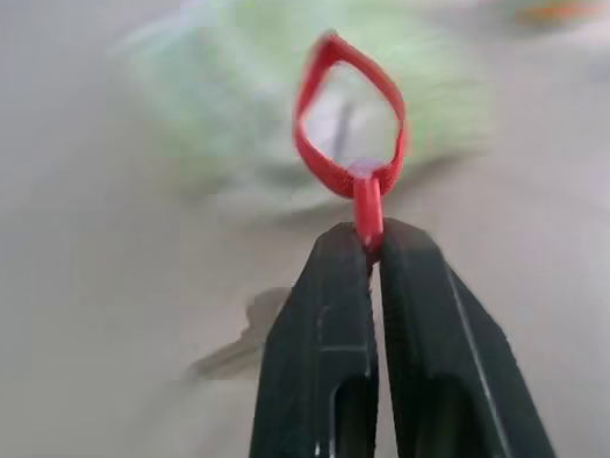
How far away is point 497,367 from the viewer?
0.195 ft

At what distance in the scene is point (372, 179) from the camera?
101 millimetres

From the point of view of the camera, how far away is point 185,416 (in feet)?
0.45

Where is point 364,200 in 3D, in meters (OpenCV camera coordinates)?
(0.012, -0.006, 0.095)

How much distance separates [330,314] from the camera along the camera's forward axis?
0.213 feet

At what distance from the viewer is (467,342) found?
6.1 cm

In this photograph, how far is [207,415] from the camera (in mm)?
138

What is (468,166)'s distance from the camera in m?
0.23

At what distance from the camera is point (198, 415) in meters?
0.14

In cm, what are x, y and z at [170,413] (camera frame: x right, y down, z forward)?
(-4.0, 5.4, 13.9)

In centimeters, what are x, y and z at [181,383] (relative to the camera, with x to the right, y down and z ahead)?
(-3.8, 4.8, 14.5)

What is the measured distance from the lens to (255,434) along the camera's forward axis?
0.191 ft
